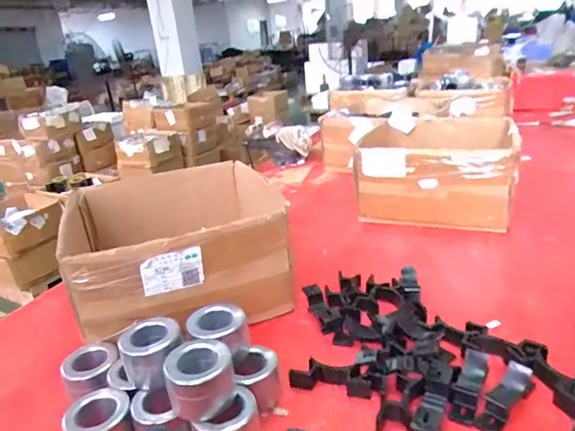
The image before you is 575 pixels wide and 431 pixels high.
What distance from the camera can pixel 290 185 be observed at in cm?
134.2

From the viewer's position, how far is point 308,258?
35.69 inches

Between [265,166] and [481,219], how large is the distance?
2.694 ft

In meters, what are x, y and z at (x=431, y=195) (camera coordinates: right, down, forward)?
(0.299, -0.042, 0.926)

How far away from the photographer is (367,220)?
1022 mm

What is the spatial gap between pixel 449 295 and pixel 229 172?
46.7cm

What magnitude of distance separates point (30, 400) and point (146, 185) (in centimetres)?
40.8

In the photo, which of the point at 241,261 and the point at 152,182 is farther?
the point at 152,182

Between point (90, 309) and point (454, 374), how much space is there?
47.0 cm

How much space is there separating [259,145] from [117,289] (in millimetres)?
1119

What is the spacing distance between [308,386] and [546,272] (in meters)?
0.47

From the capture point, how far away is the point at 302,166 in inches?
59.48

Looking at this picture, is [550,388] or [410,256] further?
[410,256]

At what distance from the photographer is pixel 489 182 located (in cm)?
86.4

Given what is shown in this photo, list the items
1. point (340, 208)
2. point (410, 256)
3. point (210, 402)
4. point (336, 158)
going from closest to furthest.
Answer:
point (210, 402) → point (410, 256) → point (340, 208) → point (336, 158)

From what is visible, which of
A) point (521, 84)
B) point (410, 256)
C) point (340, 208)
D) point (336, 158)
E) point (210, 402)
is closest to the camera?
point (210, 402)

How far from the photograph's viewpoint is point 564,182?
3.589 feet

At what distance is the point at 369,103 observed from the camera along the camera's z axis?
62.51 inches

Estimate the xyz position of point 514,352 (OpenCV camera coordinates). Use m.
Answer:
(0.289, 0.175, 0.567)

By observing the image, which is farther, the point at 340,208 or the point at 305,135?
the point at 305,135

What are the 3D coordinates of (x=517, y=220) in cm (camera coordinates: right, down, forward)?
(47.1, 1.0, 91.3)

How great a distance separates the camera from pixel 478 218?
0.90 metres

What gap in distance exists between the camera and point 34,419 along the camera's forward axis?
1.810ft
